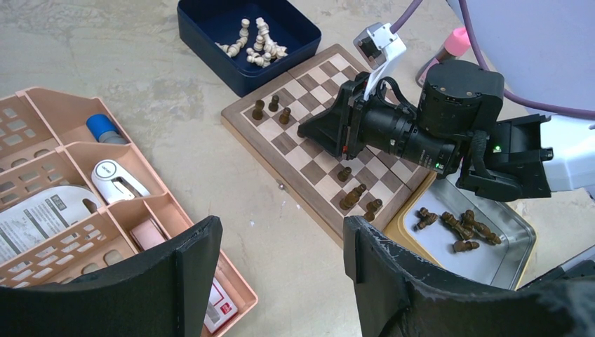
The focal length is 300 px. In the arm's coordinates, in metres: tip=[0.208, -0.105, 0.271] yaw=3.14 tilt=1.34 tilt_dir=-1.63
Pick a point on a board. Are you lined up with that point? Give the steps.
Board: at (296, 161)
Where the gripper would land if lowered straight down: (241, 289)
Error right in the picture ~ 0.061 m
Error up in the picture ~ 0.175 m
Picture right, in the arm's axes = (cos(yaw), sin(yaw)) = (cos(3.14), sin(3.14)) = (-1.000, 0.002)
Picture up, in the arm's axes = (-sin(yaw), cos(yaw)) = (-0.002, -1.000)
Move = error right * picture right + error up * picture up = 0.061 * (-1.000, 0.002) + 0.175 * (-0.002, -1.000) = (-0.061, -0.175) m
Target = tip + move = (0.208, -0.105) + (-0.061, -0.175) = (0.147, -0.280) m
Distance to move = sqrt((-0.061)**2 + (-0.175)**2) = 0.185 m
Lined up (within 0.02 m)? 0.185 >= 0.02, so no
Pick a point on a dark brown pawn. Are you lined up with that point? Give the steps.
Dark brown pawn: at (257, 112)
Where the gripper would land if lowered straight down: (241, 289)
Error right in the picture ~ -0.003 m
Error up in the picture ~ 0.241 m
Picture right, in the arm's axes = (cos(yaw), sin(yaw)) = (cos(3.14), sin(3.14)) = (-1.000, 0.002)
Picture up, in the arm's axes = (-sin(yaw), cos(yaw)) = (-0.002, -1.000)
Move = error right * picture right + error up * picture up = -0.003 * (-1.000, 0.002) + 0.241 * (-0.002, -1.000) = (0.003, -0.241) m
Target = tip + move = (0.208, -0.105) + (0.003, -0.241) = (0.211, -0.346) m
Distance to move = sqrt(0.003**2 + (-0.241)**2) = 0.241 m
Lined up (within 0.02 m)? 0.241 >= 0.02, so no
